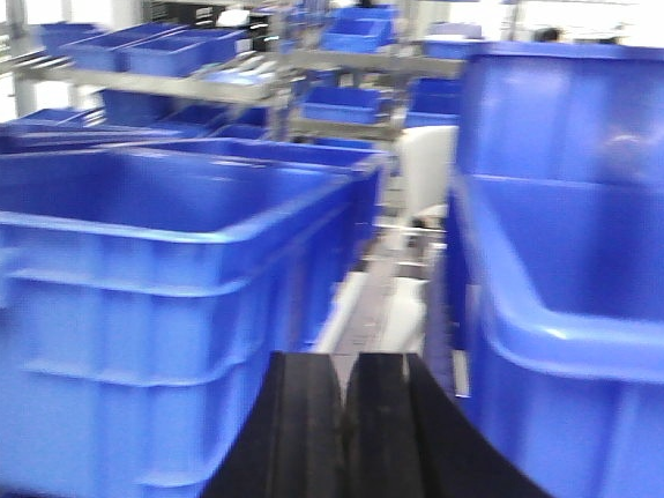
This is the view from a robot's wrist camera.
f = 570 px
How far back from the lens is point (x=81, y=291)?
~11.2 inches.
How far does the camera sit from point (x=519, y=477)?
~3.0 inches.
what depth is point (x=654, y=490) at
~8.1 inches.
